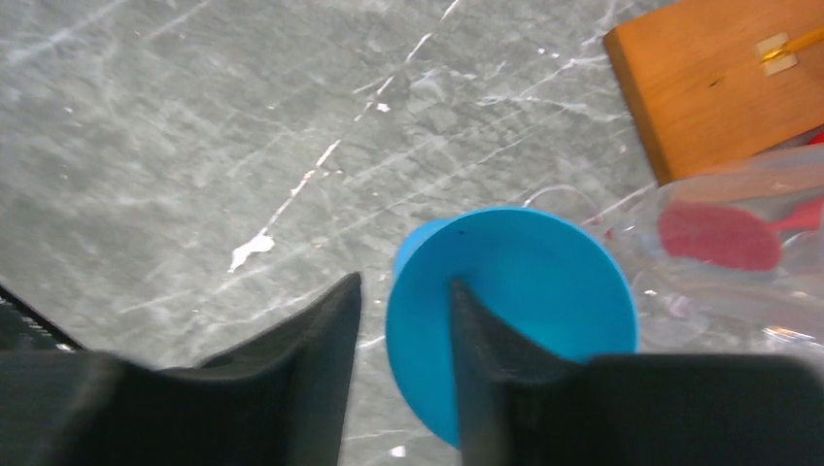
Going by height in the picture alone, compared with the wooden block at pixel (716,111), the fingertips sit lower.
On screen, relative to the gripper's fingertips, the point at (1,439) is lower.
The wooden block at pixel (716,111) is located 27.9 cm from the end effector's fingertips.
